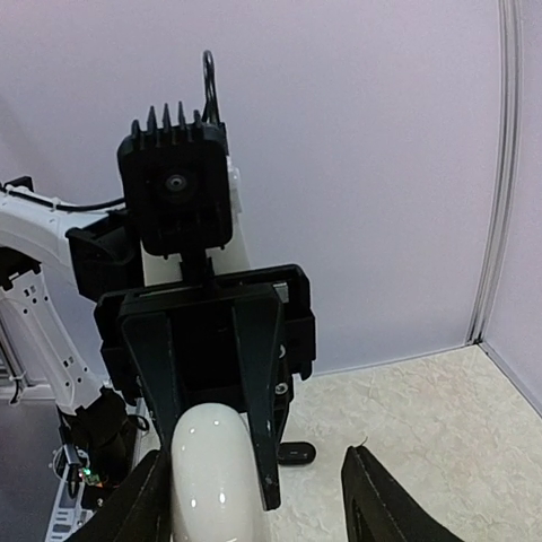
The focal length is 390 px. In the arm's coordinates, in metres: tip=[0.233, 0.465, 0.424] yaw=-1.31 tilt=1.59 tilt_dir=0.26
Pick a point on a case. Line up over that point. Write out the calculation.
Case: pixel (216, 474)
Going straight down, the gripper lands at: (256, 468)
Error right in the image ≈ -0.009 m
Error up in the image ≈ -0.008 m
Image right, in the arm's axes = (cos(yaw), sin(yaw)) = (cos(-1.31), sin(-1.31)) = (0.258, -0.966)
Image up, in the arm's axes = (-sin(yaw), cos(yaw)) = (0.966, 0.258)
Move = error right * image right + error up * image up = -0.009 * (0.258, -0.966) + (-0.008) * (0.966, 0.258) = (-0.010, 0.007) m
Goal = tip + move = (0.233, 0.465) + (-0.010, 0.007) = (0.223, 0.472) m
Length of the move = sqrt((-0.010)^2 + 0.007^2) = 0.012 m
Lined up to begin with (within 0.02 m)? 0.012 < 0.02, so yes
